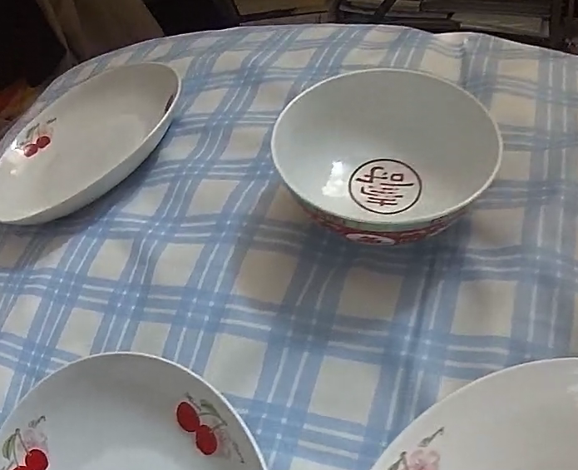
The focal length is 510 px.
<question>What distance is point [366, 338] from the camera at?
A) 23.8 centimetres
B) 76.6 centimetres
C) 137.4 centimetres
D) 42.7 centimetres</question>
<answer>A</answer>
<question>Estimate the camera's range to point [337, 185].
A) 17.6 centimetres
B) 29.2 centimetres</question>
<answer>B</answer>
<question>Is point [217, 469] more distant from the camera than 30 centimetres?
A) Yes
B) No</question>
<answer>B</answer>
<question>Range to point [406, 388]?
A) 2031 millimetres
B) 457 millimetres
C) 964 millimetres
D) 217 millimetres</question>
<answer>D</answer>
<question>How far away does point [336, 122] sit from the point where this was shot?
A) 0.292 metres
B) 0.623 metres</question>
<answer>A</answer>
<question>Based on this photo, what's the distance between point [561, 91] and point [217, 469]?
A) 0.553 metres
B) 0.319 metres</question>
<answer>B</answer>
